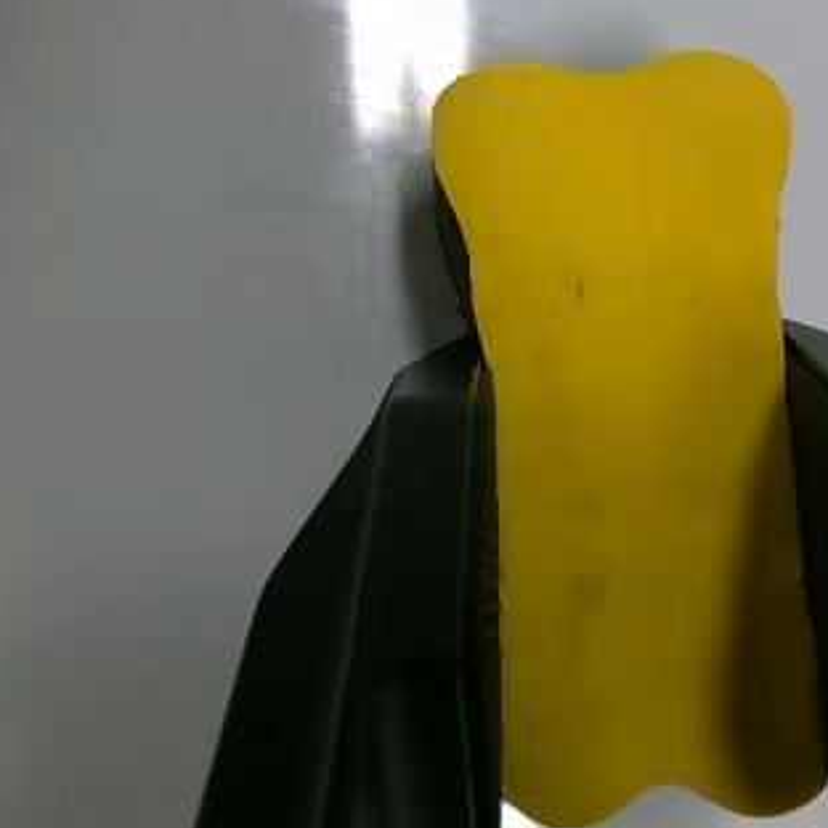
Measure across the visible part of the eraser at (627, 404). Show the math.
Actual span ≈ 6.0 cm
Edge pixels: (608, 69), (649, 789)
Span in pixels = √((649 - 608)² + (789 - 69)²) = 721 px
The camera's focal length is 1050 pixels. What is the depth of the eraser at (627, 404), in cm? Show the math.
Depth = focal length · actual span / span in pixels = 1050 · 6.0 / 721 = 8.7 cm
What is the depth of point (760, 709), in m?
0.081
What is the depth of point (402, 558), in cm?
6.7
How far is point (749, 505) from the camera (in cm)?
8.5
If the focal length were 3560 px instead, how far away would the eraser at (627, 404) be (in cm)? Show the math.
Depth = focal length · actual span / span in pixels = 3560 · 6.0 / 721 = 29.6 cm
